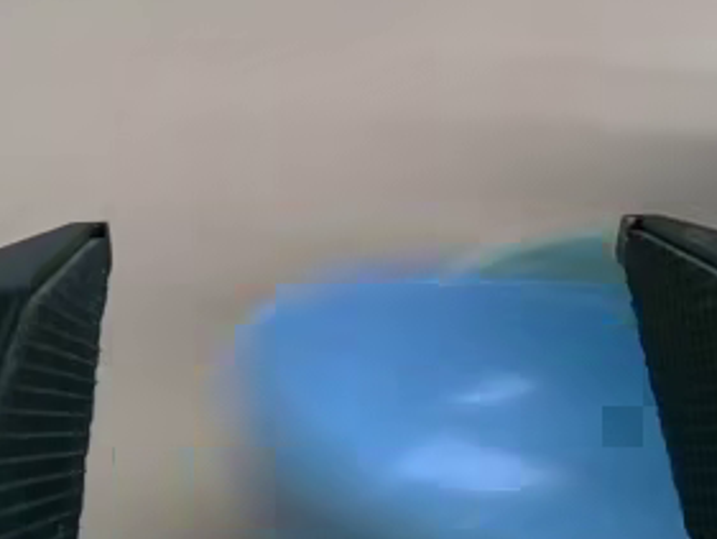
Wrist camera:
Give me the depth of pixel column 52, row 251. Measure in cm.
8.6
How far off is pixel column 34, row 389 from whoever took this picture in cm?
7.3
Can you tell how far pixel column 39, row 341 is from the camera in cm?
7.6
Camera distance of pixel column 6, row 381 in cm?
6.8
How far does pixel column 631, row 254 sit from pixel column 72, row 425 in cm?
5.9
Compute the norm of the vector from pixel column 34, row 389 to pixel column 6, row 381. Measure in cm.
0.5
